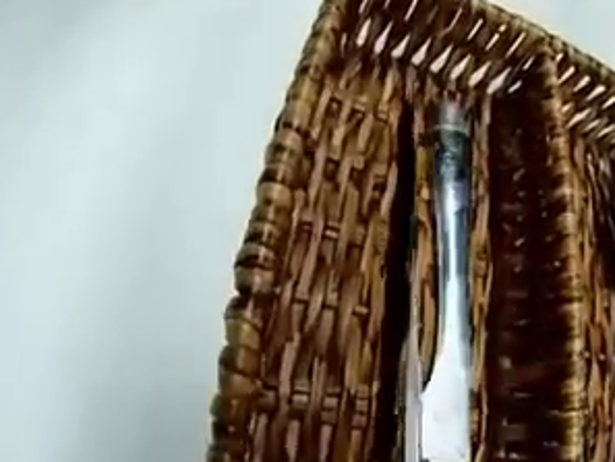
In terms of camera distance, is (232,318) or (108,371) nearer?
(232,318)

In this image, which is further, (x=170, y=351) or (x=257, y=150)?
(x=257, y=150)

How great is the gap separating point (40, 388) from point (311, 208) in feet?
0.360

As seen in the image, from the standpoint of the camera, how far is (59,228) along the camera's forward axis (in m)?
0.135

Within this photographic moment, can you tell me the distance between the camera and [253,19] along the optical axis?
7.37 inches

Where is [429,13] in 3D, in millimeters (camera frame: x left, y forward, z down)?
(-44, 153, -87)

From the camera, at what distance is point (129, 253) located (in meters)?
0.136

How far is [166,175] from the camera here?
0.491 feet

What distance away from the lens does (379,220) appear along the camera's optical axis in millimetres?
151

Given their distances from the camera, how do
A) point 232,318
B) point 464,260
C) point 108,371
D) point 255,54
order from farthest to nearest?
point 255,54 > point 464,260 > point 108,371 > point 232,318

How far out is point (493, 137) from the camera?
170 millimetres

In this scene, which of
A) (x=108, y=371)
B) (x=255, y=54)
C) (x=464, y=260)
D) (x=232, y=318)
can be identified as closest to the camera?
(x=232, y=318)

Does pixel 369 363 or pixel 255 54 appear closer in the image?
pixel 369 363

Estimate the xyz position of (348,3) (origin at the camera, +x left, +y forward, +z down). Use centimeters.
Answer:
(-1.1, 13.7, -7.9)

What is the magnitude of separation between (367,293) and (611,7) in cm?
37.5

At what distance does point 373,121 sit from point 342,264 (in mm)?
62

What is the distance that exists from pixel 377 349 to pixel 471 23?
12.9 centimetres

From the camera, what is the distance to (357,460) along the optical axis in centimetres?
11.7

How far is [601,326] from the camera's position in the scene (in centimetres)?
14.8

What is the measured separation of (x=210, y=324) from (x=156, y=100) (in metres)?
0.090

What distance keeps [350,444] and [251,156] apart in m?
0.103

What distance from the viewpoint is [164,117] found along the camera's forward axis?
0.159 metres

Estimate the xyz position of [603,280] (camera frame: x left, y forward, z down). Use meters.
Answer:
(-0.127, 0.157, 0.020)
